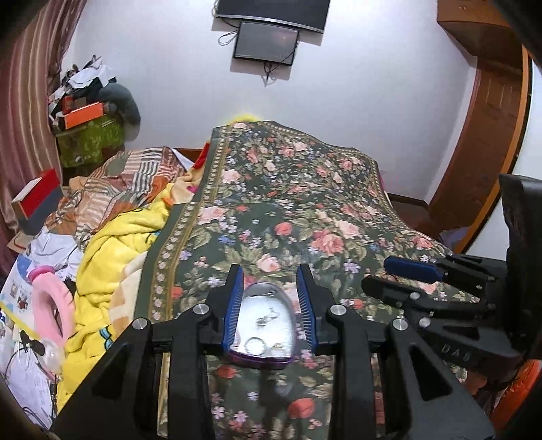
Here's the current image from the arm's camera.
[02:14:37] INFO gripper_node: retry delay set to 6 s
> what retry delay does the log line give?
6 s
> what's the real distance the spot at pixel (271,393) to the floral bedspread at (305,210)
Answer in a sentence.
It comes to 1.0 feet.
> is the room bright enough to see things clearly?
yes, it's well lit
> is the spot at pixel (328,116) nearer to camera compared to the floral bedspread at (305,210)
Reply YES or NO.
NO.
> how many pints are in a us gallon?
there are 8 us pints in a us gallon.
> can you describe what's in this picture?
a black gripper is over a bed with a dark floral cover, with a round container between its fingers, a pile of cloths and clutter on the left, and a wooden door on the right.
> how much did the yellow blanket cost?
can't tell from a photo
